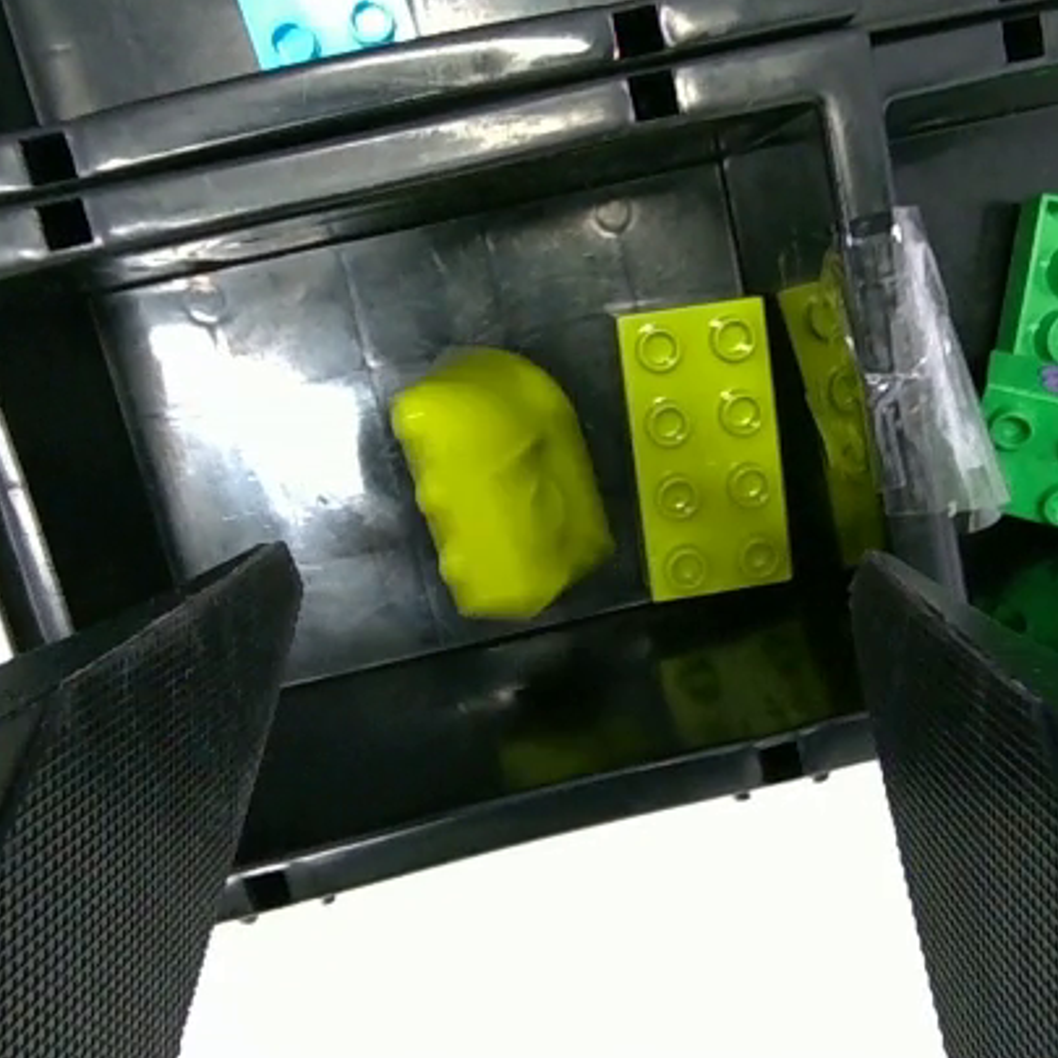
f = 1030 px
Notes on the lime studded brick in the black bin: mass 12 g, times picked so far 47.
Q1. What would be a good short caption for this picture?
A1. Gripper above a bin of lime-coloured toy pieces

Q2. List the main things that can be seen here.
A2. Black plastic bins, a lime studded brick, a lumpy lime object, green bricks, a light blue brick, clear tape and two gripper fingers.

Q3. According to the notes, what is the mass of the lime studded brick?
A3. The lime studded brick has a mass of 12 g.

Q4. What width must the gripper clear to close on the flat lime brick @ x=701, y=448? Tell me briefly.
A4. The physical width of the flat lime brick @ x=701, y=448 comes out to 3.1 centimeters.

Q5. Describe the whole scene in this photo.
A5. A gripper with two dark, textured fingers is held over a shiny black plastic bin containing two yellow-green items: a studded toy brick and a smooth, lumpy object. Neighbouring bins hold a light blue studded brick and some green ones. A piece of clear tape is stuck over the bin's right edge, and the area below the bin is bright white.

